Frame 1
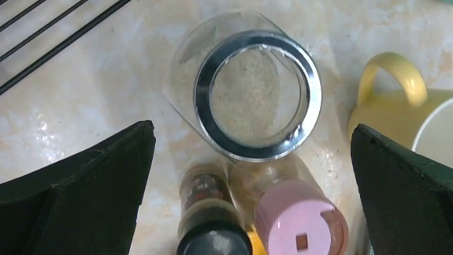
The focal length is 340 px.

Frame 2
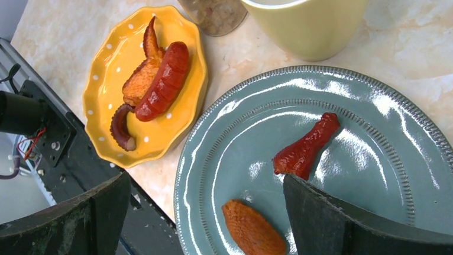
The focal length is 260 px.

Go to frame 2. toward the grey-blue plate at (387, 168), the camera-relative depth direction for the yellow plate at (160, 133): closer
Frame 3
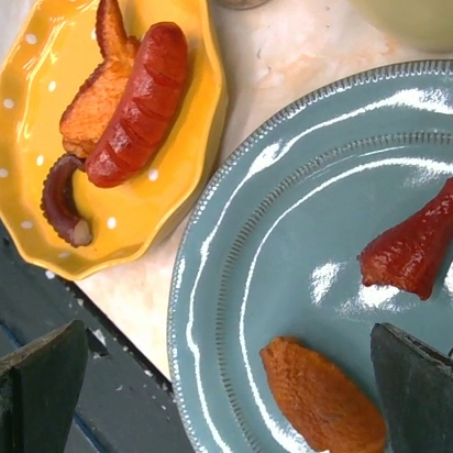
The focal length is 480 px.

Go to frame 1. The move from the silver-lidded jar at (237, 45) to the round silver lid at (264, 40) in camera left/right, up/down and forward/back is 1.4 cm right, 0.3 cm up and 0.3 cm forward.
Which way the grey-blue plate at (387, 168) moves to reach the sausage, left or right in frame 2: left.
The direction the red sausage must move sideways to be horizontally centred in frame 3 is right.
